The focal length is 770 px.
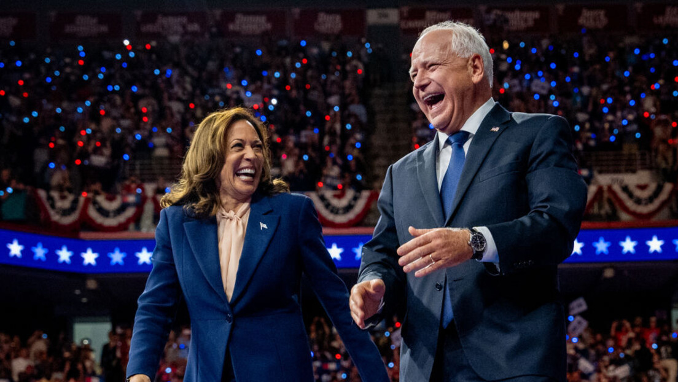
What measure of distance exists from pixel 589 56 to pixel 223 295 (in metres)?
14.3

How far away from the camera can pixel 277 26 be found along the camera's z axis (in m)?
18.0

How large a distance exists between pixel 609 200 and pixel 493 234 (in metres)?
10.8

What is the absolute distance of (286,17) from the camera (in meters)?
18.1

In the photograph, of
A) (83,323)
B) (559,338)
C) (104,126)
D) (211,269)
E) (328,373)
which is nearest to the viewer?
(559,338)

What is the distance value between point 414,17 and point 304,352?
53.5ft

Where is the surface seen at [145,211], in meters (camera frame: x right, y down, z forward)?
(-2.92, 0.31, 11.62)

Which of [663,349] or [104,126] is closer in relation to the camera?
[663,349]

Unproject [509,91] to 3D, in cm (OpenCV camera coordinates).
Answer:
(315, -183, 1427)

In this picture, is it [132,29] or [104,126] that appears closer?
[104,126]

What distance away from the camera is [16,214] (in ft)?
36.2

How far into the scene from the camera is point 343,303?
286cm

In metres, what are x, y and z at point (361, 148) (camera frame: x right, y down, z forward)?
(0.40, -0.75, 13.84)

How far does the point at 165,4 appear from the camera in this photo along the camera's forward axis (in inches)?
716

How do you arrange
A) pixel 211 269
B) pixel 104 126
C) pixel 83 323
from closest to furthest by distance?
1. pixel 211 269
2. pixel 104 126
3. pixel 83 323

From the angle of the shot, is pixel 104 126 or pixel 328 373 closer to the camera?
pixel 328 373

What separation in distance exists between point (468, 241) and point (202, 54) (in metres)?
14.7

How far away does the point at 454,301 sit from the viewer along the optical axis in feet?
6.66

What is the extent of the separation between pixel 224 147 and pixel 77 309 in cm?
1481

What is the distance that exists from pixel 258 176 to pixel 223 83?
12.5 meters

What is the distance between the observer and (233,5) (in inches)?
715

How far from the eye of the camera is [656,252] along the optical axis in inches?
465

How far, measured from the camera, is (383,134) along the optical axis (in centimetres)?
1528
